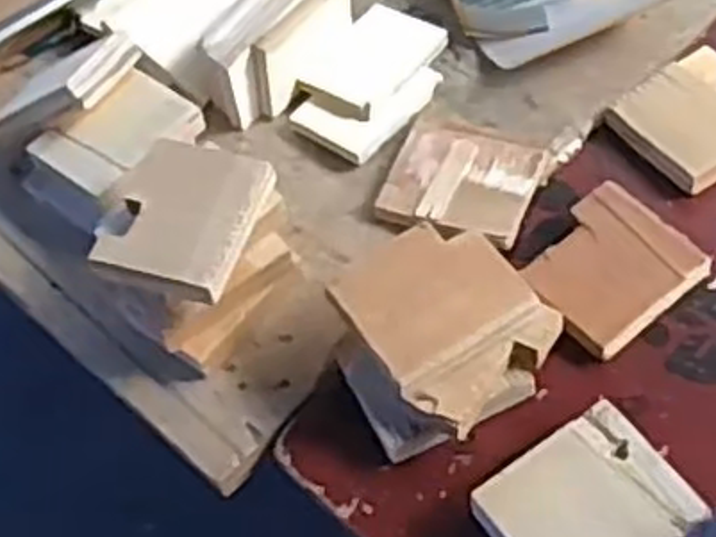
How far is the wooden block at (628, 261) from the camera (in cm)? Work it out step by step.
Edges: (565, 332), (672, 225)
Physical span ≈ 9.1 cm
Apparent span = √((672 - 565)² + (332 - 225)²) = 151 px
Focal length ≈ 1140 px
Distance from the camera = focal length × physical span / apparent span = 1140 × 9.1 / 151 = 68.7 cm
